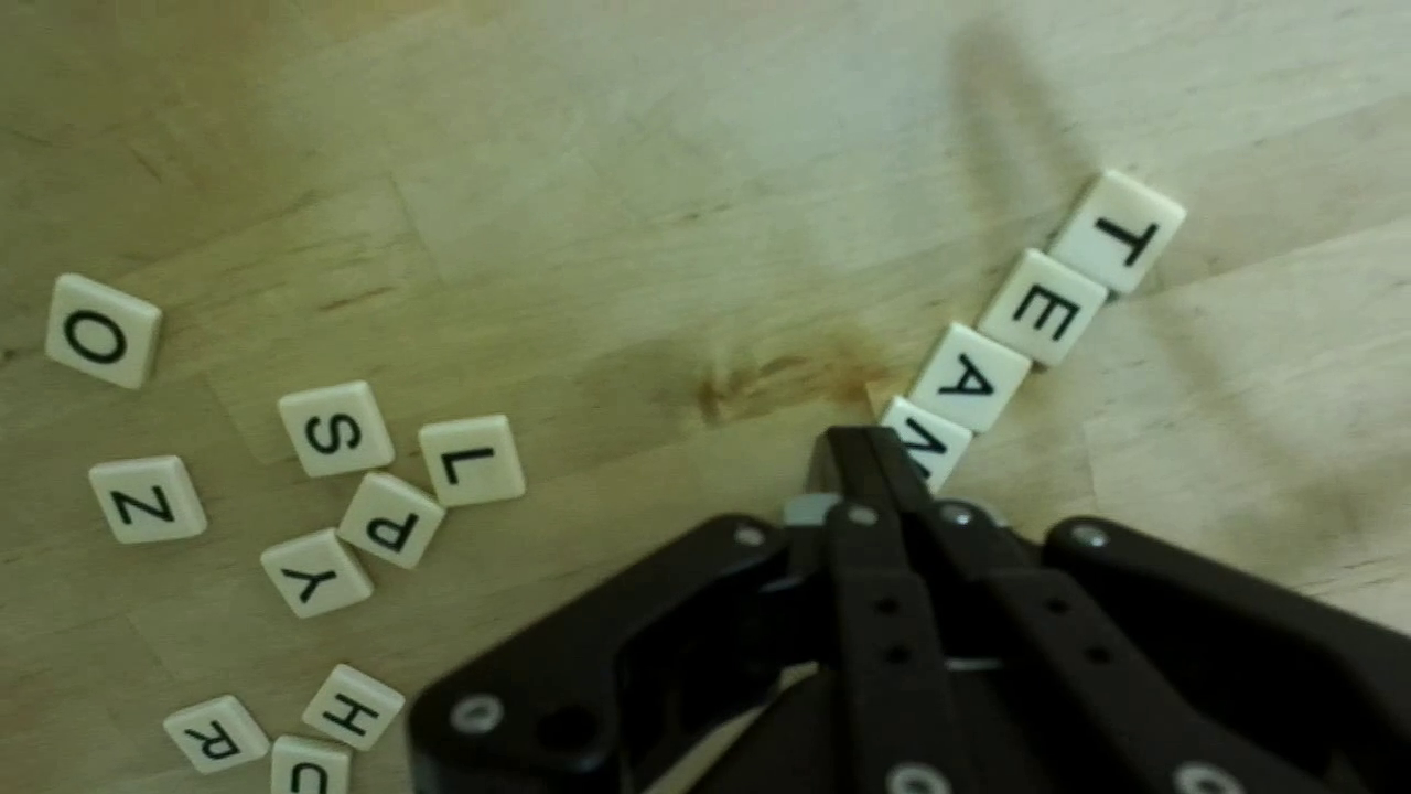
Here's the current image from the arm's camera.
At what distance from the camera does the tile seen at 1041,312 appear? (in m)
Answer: roughly 0.16 metres
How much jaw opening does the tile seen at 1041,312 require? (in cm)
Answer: roughly 2 centimetres
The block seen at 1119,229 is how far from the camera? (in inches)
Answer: roughly 6 inches
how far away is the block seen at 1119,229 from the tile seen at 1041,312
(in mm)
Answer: roughly 21 millimetres
